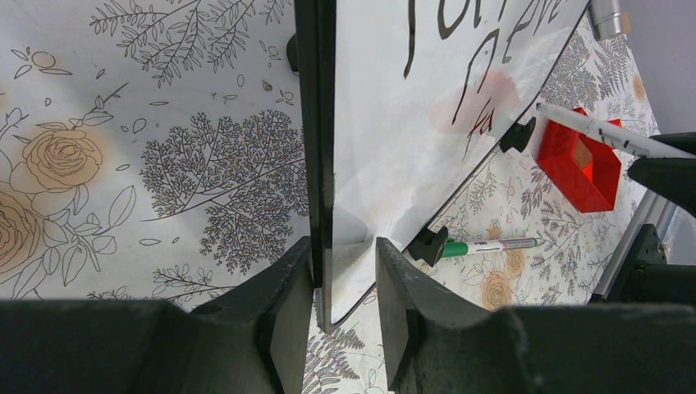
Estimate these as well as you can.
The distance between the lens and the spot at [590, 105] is 441 millimeters.
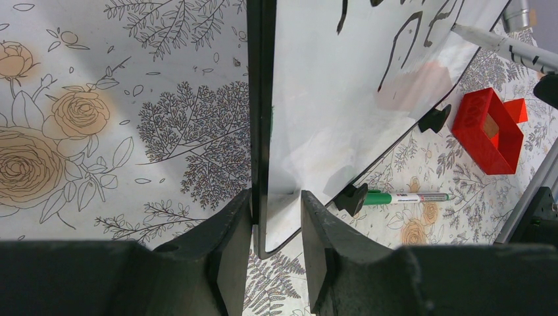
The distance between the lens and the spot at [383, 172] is 283 millimeters.
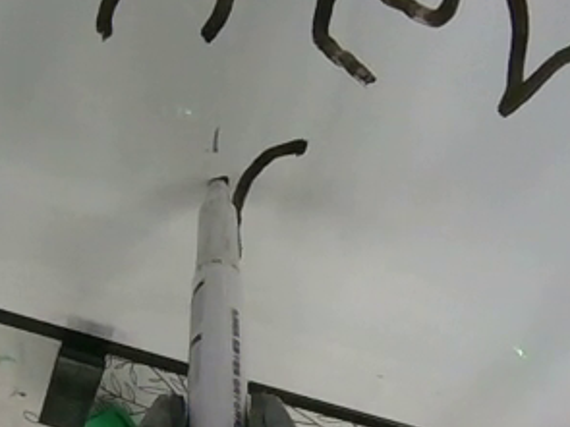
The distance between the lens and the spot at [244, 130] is 172 millimeters.
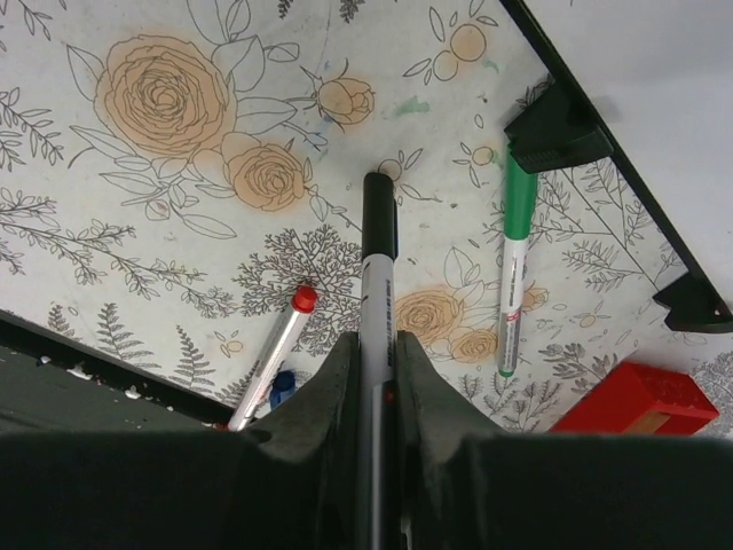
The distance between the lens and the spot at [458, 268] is 227 millimeters.
